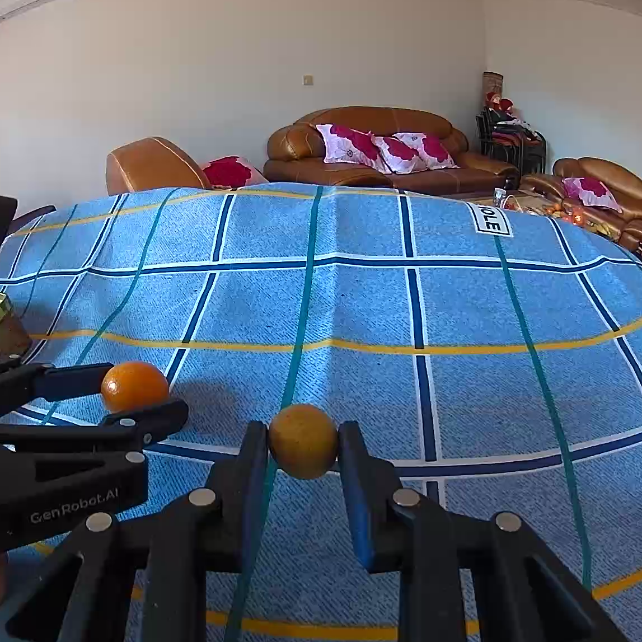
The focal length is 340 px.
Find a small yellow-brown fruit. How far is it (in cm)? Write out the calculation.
Pixel: (303, 440)
Edge pixels: (303, 403), (303, 479)
Span in pixels = 479 - 403 = 76 px
True span ≈ 2.6 cm
Distance = focal length · true span / span in pixels = 340 · 2.6 / 76 = 11.6 cm
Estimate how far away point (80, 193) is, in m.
1.92
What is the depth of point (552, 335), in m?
0.19
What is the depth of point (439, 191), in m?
2.13
